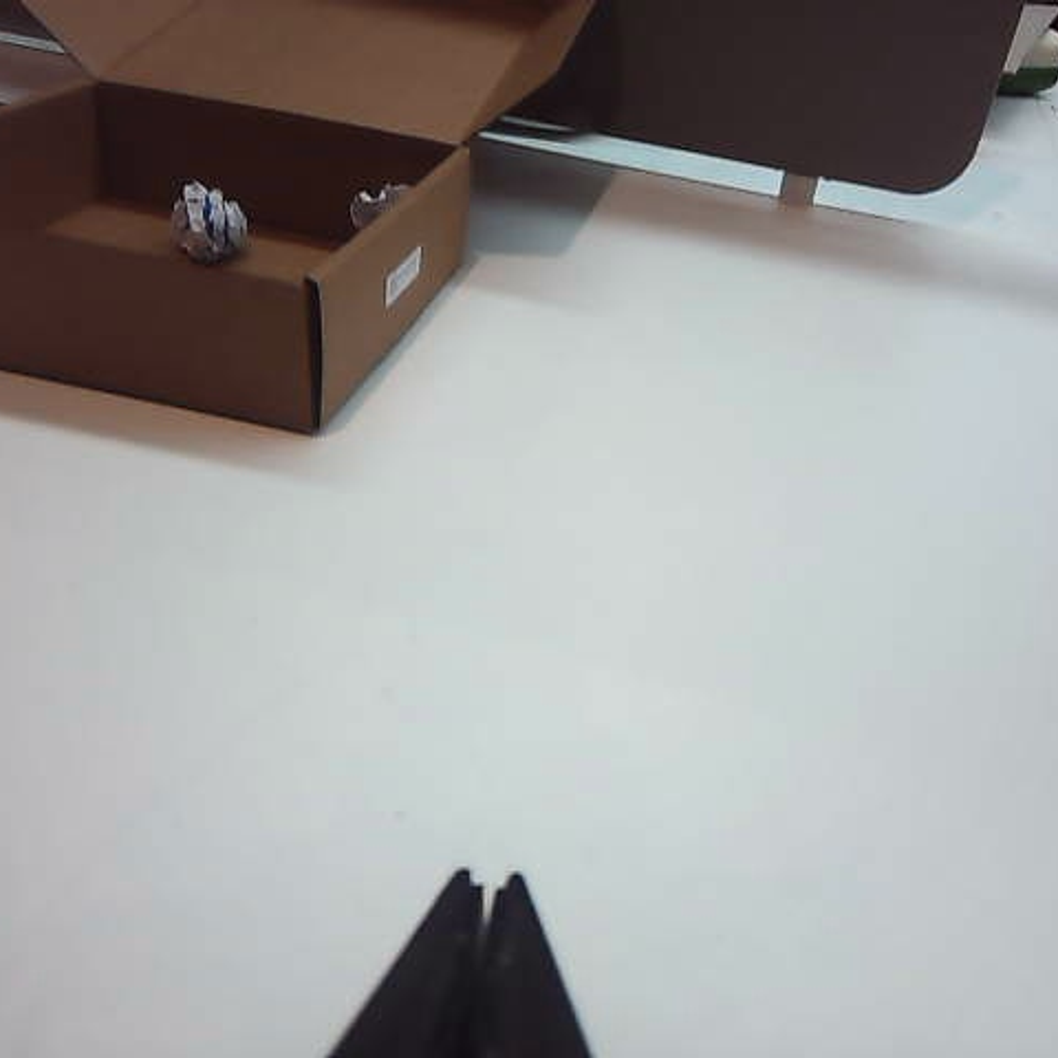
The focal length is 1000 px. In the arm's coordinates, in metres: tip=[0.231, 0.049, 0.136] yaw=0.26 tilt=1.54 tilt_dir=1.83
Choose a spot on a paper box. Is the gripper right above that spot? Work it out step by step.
Paper box: at (115, 329)
Going straight down, the gripper lands: below the image
Gap right in the image ≈ -0.161 m
Gap up in the image ≈ 0.284 m
Image right, in the arm's axes = (cos(yaw), sin(yaw)) = (cos(0.26), sin(0.26)) = (0.966, 0.257)
Image up, in the arm's axes = (-sin(yaw), cos(yaw)) = (-0.257, 0.966)
Move = gap right × image right + gap up × image up = -0.161 × (0.966, 0.257) + 0.284 × (-0.257, 0.966) = (-0.229, 0.233) m
Goal = tip + move = (0.231, 0.049) + (-0.229, 0.233) = (0.002, 0.282) m
Distance to move = √((-0.229)² + 0.233²) = 0.327 m
Lined up (within 0.02 m)? 0.327 ≥ 0.02, so no
